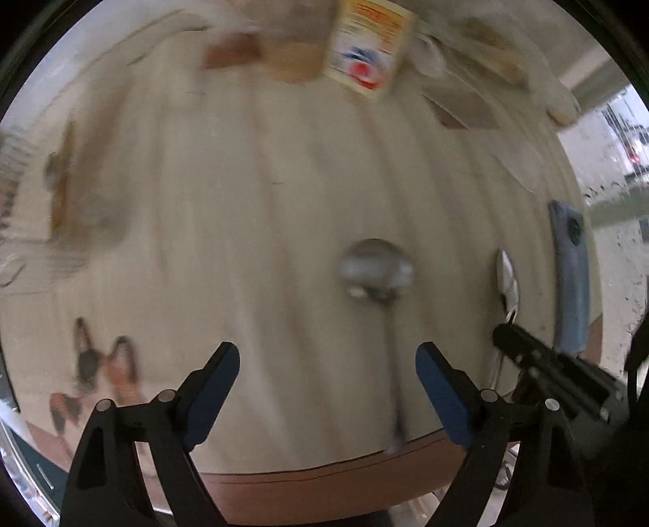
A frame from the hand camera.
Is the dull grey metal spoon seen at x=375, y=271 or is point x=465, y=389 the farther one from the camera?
dull grey metal spoon seen at x=375, y=271
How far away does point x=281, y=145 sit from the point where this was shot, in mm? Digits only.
154
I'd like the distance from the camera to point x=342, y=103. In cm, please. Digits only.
15.7
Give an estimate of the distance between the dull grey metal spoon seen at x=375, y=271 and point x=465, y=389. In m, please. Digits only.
0.093
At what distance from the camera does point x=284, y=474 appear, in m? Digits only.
0.143
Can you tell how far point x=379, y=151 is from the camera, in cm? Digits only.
15.7
